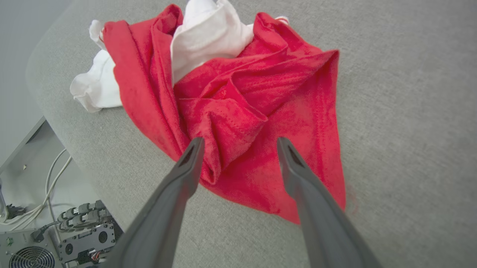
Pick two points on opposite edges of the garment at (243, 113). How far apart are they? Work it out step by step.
Real span ~ 15.9 cm
Edge pixels: (131, 118), (334, 109)
Span in pixels = sqrt((334 - 131)**2 + (118 - 109)**2) = 203 px
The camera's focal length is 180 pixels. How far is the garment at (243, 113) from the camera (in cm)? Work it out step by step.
Distance = focal length * real span / span in pixels = 180 * 15.9 / 203 = 14.1 cm
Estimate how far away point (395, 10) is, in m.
0.184
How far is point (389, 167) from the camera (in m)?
0.139
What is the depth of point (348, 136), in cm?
15.2
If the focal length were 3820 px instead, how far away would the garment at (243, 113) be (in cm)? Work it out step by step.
Distance = focal length * real span / span in pixels = 3820 * 15.9 / 203 = 299.2 cm
